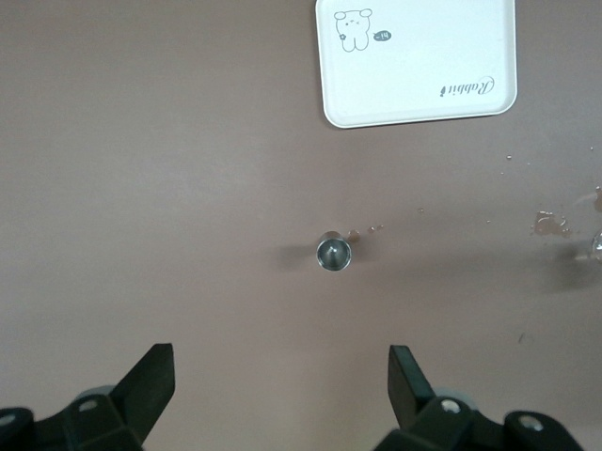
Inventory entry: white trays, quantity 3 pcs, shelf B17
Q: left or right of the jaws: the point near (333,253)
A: Right
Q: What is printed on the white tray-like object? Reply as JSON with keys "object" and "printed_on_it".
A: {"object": "white tray-like object", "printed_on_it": ["cartoon animal", "the word Rabbit"]}
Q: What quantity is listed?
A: 3 pcs
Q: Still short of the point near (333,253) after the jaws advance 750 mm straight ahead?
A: No
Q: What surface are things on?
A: A plain, smooth greyish-beige surface
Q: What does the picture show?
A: A view past two black gripper fingers of a small shiny round metal object, a white tray-like item with a cartoon animal on it, and some drops of liquid on a plain surface.
